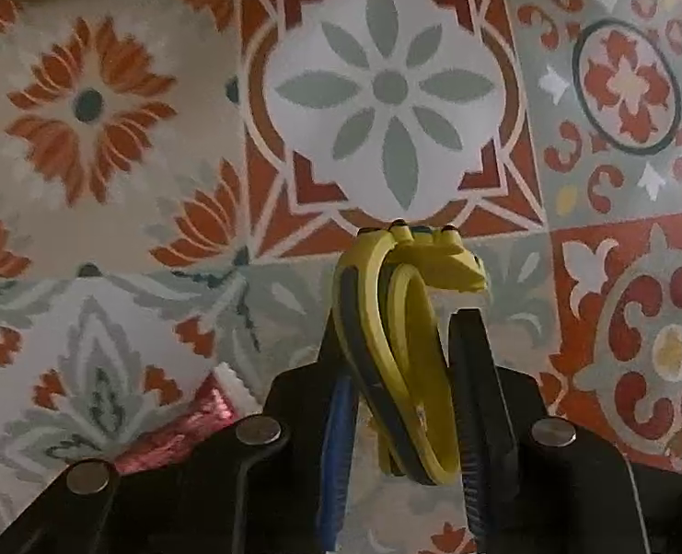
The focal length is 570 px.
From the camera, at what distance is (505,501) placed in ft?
0.243

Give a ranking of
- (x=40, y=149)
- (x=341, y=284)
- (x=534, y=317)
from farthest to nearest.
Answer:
(x=534, y=317) → (x=40, y=149) → (x=341, y=284)

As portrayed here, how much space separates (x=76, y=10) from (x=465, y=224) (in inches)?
5.53

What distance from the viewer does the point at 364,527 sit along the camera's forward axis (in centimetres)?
16.0

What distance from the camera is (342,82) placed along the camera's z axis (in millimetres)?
163

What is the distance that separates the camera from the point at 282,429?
8.6 cm

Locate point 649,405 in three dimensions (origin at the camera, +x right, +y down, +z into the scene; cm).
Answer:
(10.6, 4.9, 17.6)

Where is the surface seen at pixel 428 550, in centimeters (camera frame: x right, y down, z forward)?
(2.5, 8.7, 16.2)

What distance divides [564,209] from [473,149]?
0.121 ft

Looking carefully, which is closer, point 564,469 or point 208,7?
point 564,469

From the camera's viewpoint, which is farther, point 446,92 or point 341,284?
point 446,92

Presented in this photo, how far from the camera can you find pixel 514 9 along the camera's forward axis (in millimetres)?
174

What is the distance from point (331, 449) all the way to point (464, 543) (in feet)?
0.346

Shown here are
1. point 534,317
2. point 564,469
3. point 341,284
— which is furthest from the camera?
point 534,317

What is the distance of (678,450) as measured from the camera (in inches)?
5.95

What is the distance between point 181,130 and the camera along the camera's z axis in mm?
155

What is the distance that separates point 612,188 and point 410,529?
0.131 metres

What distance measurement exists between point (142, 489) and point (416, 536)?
0.355 ft

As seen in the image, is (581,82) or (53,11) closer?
(53,11)

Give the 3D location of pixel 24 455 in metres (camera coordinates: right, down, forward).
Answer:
(-0.095, 0.057, 0.145)

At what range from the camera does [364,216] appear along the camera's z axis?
163mm

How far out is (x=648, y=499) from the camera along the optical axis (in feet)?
0.234

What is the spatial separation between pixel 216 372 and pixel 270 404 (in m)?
0.056
